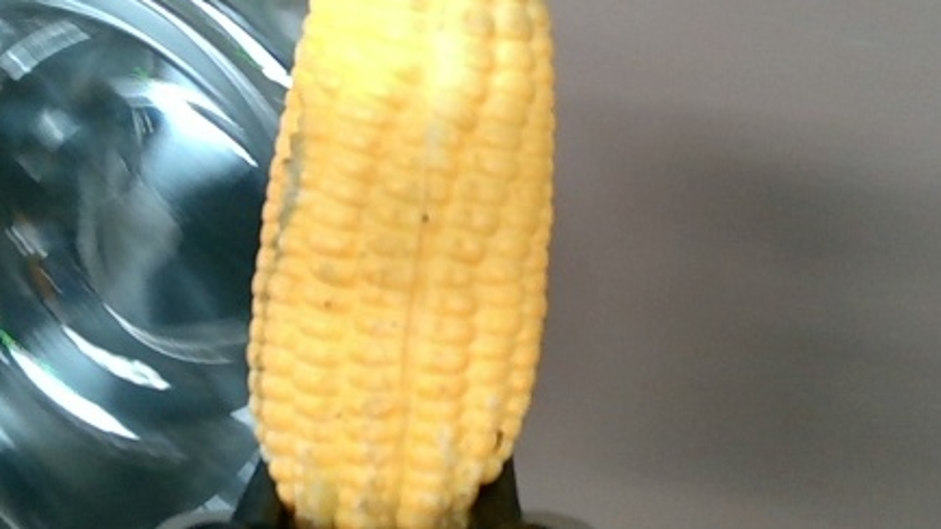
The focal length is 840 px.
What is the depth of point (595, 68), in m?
0.36
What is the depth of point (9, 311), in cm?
33.0
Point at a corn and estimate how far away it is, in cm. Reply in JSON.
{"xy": [397, 291], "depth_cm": 12.7}
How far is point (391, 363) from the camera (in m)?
0.13
